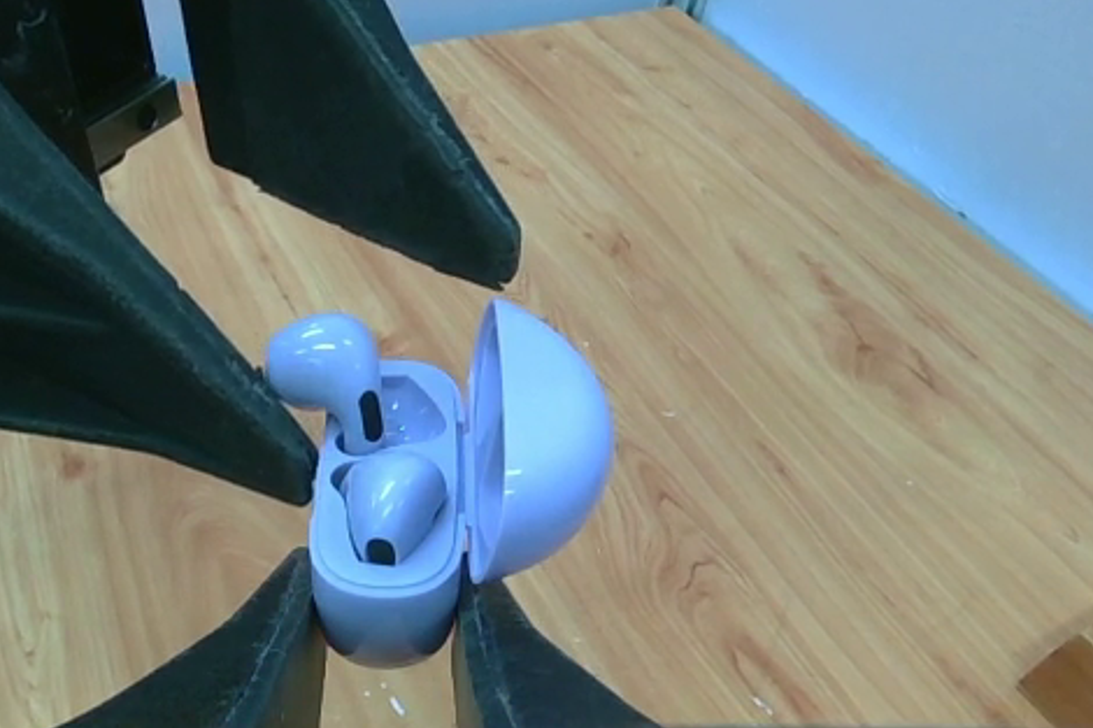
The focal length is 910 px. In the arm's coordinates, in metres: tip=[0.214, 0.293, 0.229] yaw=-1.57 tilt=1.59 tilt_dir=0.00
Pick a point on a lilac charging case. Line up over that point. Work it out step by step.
Lilac charging case: pixel (522, 450)
Going straight down, the gripper lands at: (391, 575)
Offset right in the picture ~ 0.014 m
Offset up in the picture ~ -0.011 m, after correcting for the viewing angle (in raw pixels, the point is above the landing spot)
Picture right, in the arm's axes = (cos(yaw), sin(yaw)) = (cos(-1.57), sin(-1.57)) = (0.001, -1.000)
Picture up, in the arm's axes = (-sin(yaw), cos(yaw)) = (1.000, 0.001)
Move = offset right * picture right + offset up * picture up = 0.014 * (0.001, -1.000) + (-0.011) * (1.000, 0.001) = (-0.011, -0.014) m
Target = tip + move = (0.214, 0.293) + (-0.011, -0.014) = (0.203, 0.279) m
Length of the move = sqrt((-0.011)**2 + (-0.014)**2) = 0.018 m
Lined up before moving (within 0.02 m)? 0.018 < 0.02, so yes
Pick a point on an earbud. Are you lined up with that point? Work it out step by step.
Earbud: pixel (322, 357)
Going straight down, the gripper lands at: (391, 575)
Offset right in the picture ~ -0.011 m
Offset up in the picture ~ 0.010 m
Picture right, in the arm's axes = (cos(yaw), sin(yaw)) = (cos(-1.57), sin(-1.57)) = (0.001, -1.000)
Picture up, in the arm's axes = (-sin(yaw), cos(yaw)) = (1.000, 0.001)
Move = offset right * picture right + offset up * picture up = -0.011 * (0.001, -1.000) + 0.010 * (1.000, 0.001) = (0.010, 0.011) m
Target = tip + move = (0.214, 0.293) + (0.010, 0.011) = (0.224, 0.304) m
Length of the move = sqrt(0.010**2 + 0.011**2) = 0.015 m
Lined up (within 0.02 m)? 0.015 < 0.02, so yes
